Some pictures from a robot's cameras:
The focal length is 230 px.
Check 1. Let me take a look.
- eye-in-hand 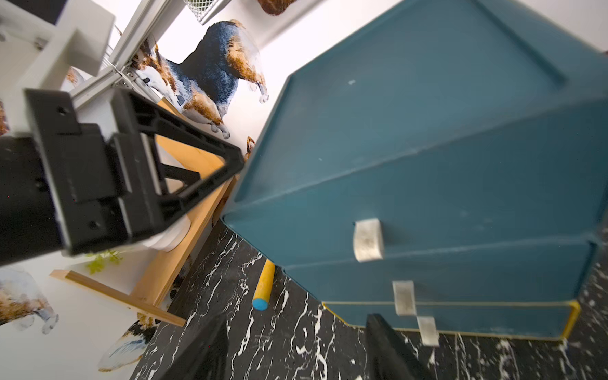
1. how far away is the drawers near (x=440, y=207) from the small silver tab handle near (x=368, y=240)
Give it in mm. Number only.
38
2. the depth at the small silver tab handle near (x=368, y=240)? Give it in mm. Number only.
123
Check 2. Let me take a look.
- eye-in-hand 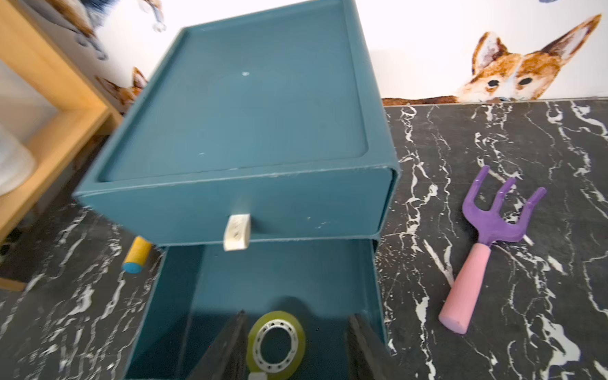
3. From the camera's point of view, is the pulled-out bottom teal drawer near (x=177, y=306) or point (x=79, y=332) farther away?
point (x=79, y=332)
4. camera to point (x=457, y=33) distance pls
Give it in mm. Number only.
392
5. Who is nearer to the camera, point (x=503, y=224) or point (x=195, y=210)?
point (x=195, y=210)
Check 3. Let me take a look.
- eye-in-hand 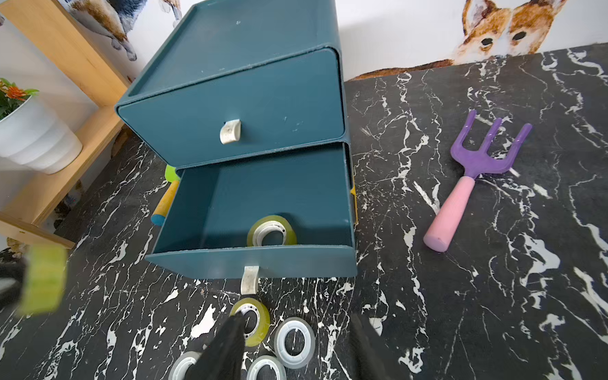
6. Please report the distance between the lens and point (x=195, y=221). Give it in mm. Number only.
269
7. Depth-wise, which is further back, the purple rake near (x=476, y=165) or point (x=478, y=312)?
purple rake near (x=476, y=165)
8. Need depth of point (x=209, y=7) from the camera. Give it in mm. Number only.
293
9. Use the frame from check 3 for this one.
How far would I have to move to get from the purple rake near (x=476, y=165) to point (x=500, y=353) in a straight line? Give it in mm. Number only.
205
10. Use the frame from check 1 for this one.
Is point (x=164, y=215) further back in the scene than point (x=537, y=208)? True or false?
True
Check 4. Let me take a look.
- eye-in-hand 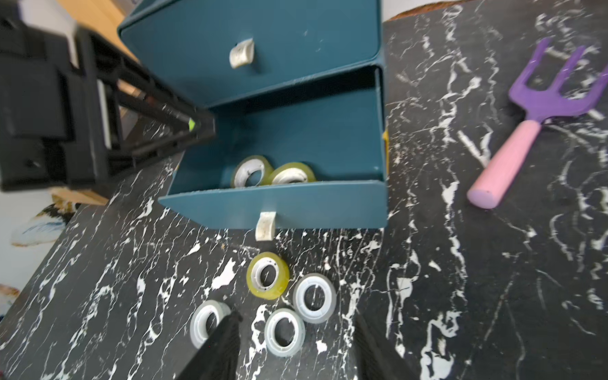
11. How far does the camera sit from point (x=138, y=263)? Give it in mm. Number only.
363
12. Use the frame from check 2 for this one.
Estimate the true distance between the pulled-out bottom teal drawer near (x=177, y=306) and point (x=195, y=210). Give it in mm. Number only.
131
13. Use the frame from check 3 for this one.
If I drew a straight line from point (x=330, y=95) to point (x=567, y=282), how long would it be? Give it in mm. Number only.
293
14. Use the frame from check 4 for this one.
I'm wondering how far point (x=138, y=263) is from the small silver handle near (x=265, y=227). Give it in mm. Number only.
314
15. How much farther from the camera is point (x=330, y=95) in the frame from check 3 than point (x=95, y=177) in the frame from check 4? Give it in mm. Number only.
56
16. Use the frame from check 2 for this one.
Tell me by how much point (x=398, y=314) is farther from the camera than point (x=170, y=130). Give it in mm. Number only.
107
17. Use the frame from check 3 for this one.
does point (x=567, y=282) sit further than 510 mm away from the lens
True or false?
False
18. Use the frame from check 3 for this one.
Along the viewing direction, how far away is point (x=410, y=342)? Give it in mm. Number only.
237
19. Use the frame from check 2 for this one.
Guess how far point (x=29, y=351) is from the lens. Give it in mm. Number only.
311
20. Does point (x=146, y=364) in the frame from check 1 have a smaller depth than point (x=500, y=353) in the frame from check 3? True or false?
False
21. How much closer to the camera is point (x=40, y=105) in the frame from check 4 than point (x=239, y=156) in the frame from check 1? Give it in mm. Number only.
86
